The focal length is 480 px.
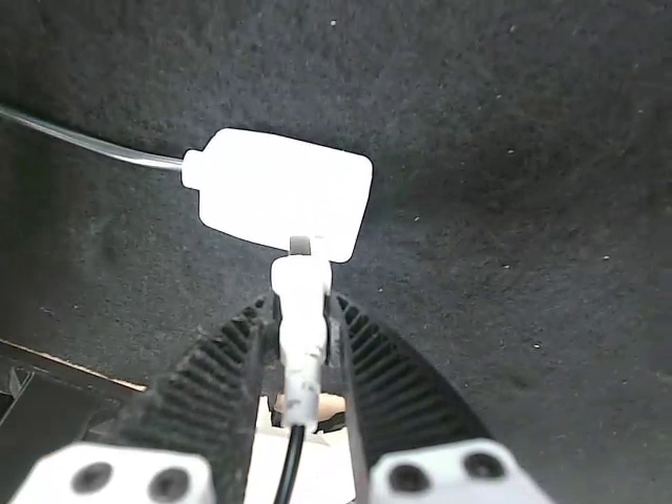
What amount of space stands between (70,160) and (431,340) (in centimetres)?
14.8

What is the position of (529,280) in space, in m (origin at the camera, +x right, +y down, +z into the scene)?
(0.072, 0.013, 0.171)

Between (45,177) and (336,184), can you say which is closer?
(336,184)

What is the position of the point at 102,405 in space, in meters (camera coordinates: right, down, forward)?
(-0.116, 0.082, 0.244)

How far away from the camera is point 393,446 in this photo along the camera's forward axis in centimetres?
8.2

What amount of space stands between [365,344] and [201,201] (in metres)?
0.071

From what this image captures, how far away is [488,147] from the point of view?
141 millimetres

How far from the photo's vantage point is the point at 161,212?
167 millimetres

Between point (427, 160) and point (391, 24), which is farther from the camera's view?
point (427, 160)

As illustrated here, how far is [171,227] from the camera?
0.171 metres

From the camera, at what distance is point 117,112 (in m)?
0.144

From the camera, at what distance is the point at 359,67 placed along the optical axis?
12.9 centimetres

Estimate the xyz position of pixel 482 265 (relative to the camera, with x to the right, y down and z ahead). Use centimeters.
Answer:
(5.4, 0.7, 16.9)

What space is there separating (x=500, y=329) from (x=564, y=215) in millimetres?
55

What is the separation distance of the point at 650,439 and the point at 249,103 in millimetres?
239

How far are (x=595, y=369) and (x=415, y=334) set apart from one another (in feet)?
0.252

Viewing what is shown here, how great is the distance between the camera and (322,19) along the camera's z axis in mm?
123

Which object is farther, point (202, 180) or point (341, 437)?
point (341, 437)

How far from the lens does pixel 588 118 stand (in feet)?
0.438

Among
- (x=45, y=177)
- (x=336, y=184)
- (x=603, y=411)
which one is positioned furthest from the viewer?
(x=603, y=411)

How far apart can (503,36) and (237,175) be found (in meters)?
0.081

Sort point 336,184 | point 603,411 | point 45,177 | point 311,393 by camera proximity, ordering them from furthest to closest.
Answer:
point 603,411, point 45,177, point 336,184, point 311,393

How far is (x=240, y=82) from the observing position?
0.135 metres
